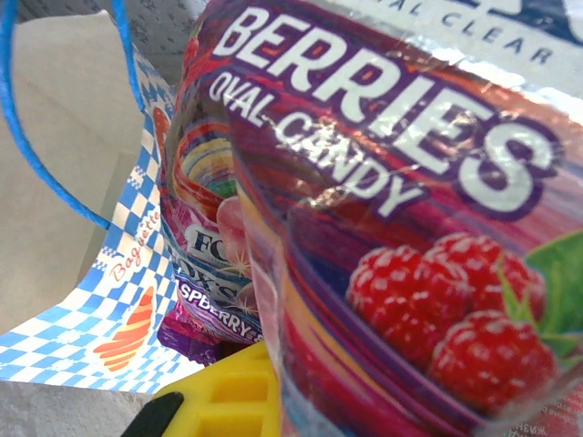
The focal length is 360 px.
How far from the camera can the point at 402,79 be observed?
5.4cm

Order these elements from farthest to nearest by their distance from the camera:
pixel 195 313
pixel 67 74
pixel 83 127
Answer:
pixel 83 127 → pixel 67 74 → pixel 195 313

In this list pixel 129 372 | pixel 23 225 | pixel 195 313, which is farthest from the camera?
pixel 23 225

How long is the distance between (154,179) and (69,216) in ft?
0.814

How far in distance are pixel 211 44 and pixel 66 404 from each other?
1.688 ft

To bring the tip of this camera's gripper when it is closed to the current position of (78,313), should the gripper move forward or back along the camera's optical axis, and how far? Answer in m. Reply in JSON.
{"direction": "forward", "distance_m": 0.093}

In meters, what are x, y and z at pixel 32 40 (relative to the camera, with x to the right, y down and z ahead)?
(-0.216, -0.148, 0.292)

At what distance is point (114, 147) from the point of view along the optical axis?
0.451 metres

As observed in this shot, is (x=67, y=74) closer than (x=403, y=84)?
No

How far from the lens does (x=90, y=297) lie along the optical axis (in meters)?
0.187

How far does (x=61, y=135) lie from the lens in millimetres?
384

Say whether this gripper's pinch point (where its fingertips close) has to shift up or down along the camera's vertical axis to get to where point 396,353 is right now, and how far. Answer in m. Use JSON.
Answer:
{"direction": "up", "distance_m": 0.018}

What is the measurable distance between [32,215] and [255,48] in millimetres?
393

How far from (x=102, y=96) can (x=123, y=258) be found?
0.744 ft

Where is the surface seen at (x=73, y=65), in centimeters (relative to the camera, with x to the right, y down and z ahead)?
(-19.3, -13.6, 31.0)

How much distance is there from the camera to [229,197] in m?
0.072

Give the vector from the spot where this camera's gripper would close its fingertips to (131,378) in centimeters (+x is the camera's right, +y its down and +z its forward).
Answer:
(-12.3, 8.5, 17.4)

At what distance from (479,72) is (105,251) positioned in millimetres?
191

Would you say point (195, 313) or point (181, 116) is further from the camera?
point (195, 313)

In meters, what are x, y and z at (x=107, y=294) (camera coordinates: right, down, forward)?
(-0.103, 0.042, 0.197)

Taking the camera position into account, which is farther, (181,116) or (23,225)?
(23,225)

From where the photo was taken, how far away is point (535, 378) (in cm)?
4.3

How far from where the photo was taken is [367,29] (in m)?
0.058

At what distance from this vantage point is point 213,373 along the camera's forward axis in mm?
71

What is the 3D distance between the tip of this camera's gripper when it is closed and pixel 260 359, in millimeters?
19

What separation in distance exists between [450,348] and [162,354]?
0.910 feet

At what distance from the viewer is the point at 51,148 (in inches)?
14.78
